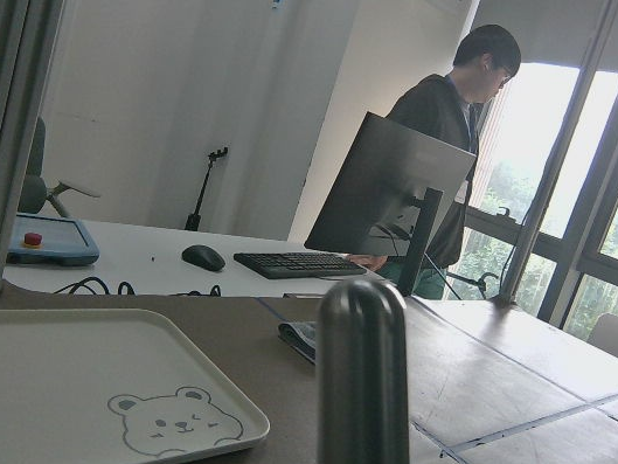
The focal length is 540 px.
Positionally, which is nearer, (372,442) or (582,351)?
(372,442)

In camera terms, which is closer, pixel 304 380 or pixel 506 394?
pixel 304 380

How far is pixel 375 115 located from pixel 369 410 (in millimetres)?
1037

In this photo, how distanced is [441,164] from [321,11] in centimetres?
146.8

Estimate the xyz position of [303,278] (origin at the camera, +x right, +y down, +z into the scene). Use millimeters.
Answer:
(-15, 125, 1456)

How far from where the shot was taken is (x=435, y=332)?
0.985 m

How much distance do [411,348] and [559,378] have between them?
0.288m

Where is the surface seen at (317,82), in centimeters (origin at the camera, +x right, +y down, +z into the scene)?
(3.8, -69.8, 251.9)

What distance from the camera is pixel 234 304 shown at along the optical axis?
82.9 cm

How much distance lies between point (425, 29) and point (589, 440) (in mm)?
2373

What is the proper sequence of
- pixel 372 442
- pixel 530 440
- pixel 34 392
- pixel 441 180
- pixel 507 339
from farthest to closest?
pixel 441 180, pixel 507 339, pixel 530 440, pixel 34 392, pixel 372 442

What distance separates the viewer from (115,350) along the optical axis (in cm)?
59.2

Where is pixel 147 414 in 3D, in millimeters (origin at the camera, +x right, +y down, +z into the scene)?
(-144, 164, 497)

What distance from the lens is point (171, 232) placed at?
4.987 ft

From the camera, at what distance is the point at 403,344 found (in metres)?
0.126

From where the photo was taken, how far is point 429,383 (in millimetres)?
752

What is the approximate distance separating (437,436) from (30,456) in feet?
1.347

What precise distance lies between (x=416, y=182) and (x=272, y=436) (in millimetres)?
913

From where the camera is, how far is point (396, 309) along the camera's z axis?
127mm

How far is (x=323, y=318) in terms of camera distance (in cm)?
12.8

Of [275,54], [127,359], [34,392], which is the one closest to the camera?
[34,392]

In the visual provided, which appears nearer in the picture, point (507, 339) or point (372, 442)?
point (372, 442)

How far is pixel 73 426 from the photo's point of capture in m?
0.452
